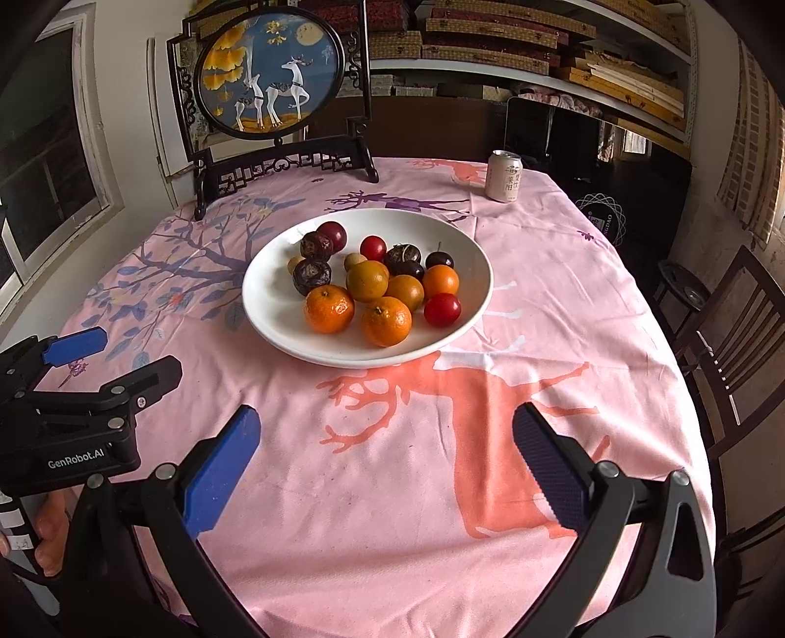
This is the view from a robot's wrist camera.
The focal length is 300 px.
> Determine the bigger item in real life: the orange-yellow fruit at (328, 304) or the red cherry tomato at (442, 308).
orange-yellow fruit
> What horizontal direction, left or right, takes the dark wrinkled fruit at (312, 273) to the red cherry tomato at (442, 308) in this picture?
right
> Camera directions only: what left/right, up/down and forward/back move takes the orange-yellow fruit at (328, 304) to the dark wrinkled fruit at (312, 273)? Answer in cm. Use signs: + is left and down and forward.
(2.6, -3.4, 4.5)
